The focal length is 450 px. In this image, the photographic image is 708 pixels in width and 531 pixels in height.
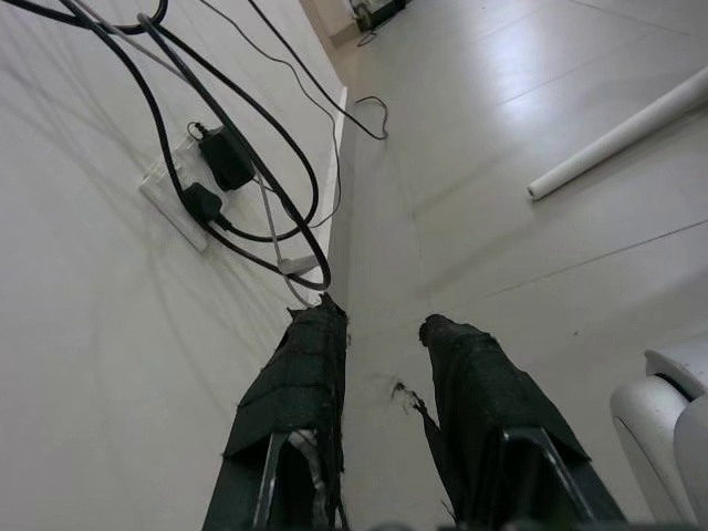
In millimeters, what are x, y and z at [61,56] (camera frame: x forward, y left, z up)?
(343, 224, 162)

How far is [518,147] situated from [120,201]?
690 millimetres

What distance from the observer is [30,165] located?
0.950ft

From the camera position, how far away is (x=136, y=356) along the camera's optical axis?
12.29 inches

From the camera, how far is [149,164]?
0.403 metres

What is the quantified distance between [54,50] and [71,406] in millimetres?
263

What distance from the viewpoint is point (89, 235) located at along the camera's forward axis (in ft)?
1.032

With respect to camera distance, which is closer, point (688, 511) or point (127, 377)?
point (688, 511)

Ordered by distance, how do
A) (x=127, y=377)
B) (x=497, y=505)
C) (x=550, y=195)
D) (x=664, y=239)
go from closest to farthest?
(x=497, y=505)
(x=127, y=377)
(x=664, y=239)
(x=550, y=195)

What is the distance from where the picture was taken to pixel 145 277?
1.158 feet

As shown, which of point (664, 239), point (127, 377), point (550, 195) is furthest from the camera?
point (550, 195)

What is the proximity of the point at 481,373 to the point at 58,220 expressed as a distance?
31.1 centimetres

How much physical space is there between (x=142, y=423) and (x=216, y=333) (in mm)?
124

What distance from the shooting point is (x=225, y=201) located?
48.6 centimetres

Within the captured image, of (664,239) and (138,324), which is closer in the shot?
(138,324)

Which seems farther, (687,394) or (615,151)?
(615,151)

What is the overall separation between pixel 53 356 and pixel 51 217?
92 mm

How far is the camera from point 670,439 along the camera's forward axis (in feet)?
0.747

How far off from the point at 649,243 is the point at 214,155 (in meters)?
0.511

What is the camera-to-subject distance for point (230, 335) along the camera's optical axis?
0.431 metres

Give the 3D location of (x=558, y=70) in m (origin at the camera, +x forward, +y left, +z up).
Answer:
(0.942, -0.418, 0.417)

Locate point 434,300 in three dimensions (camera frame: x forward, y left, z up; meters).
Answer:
(0.647, -0.109, -0.043)

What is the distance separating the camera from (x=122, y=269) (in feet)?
1.091
